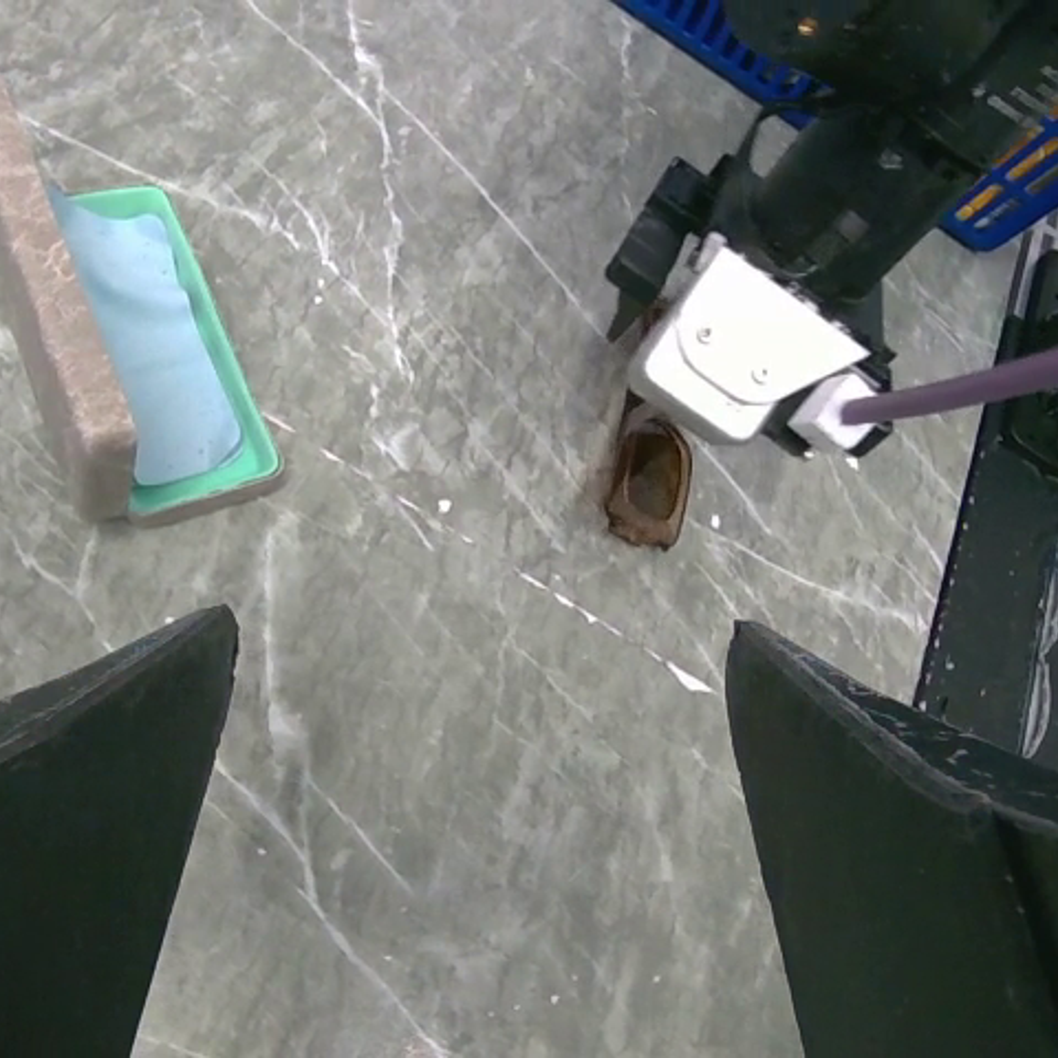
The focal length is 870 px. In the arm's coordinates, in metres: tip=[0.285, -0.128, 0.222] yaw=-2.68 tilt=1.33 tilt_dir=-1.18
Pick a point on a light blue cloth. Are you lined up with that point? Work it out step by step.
Light blue cloth: pixel (186, 419)
Spot straight below the gripper: (346, 803)
Offset right in the image ≈ -0.083 m
Offset up in the image ≈ 0.153 m
Image right, in the arm's axes = (cos(yaw), sin(yaw)) = (cos(-2.68), sin(-2.68)) = (-0.895, -0.445)
Image up, in the arm's axes = (-sin(yaw), cos(yaw)) = (0.445, -0.895)
Move = offset right * image right + offset up * image up = -0.083 * (-0.895, -0.445) + 0.153 * (0.445, -0.895) = (0.142, -0.100) m
Goal = tip + move = (0.285, -0.128) + (0.142, -0.100) = (0.427, -0.228) m
Length of the move = sqrt(0.142^2 + (-0.100)^2) = 0.174 m
Lined up (within 0.02 m)? 0.174 >= 0.02, so no
